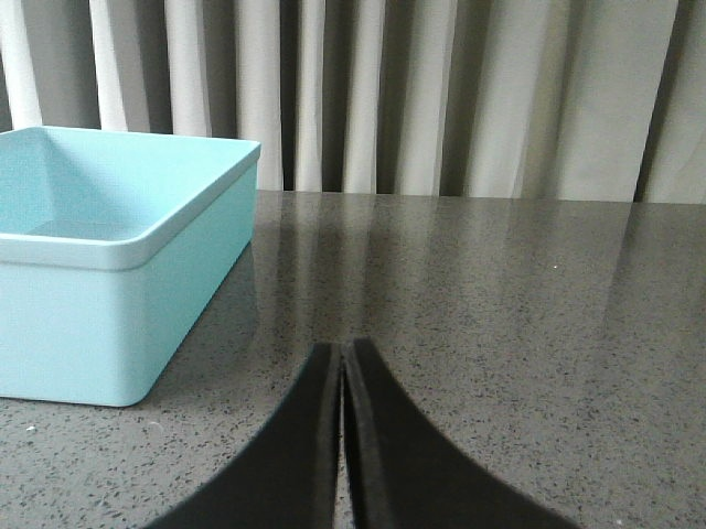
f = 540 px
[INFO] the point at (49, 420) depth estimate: 11.6 inches
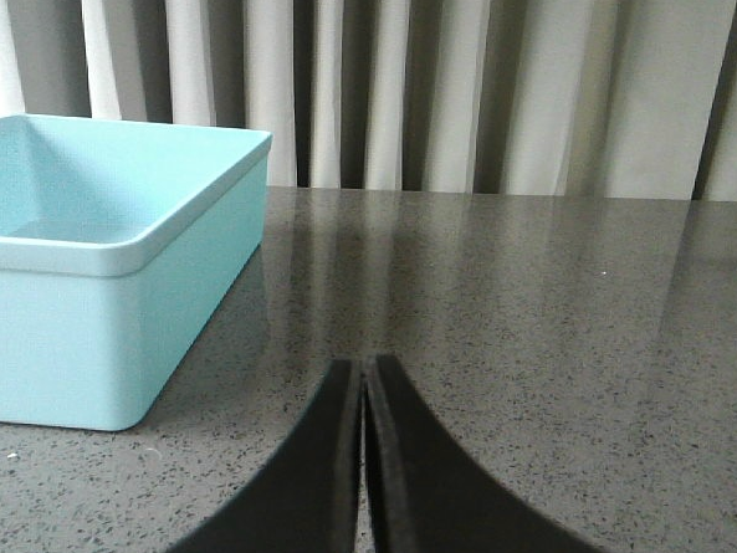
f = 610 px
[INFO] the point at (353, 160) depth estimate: 31.1 inches
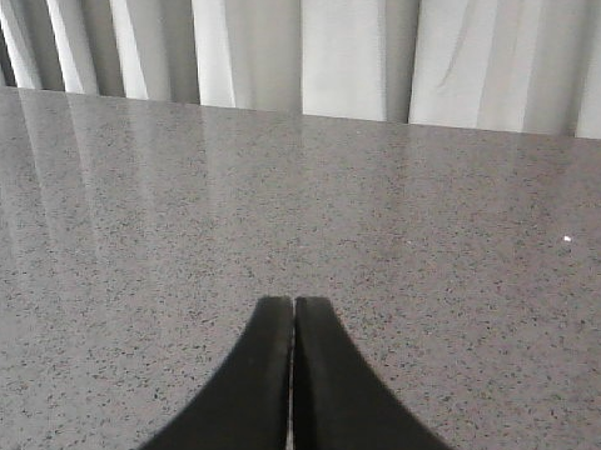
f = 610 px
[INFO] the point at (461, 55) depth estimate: 26.6 inches
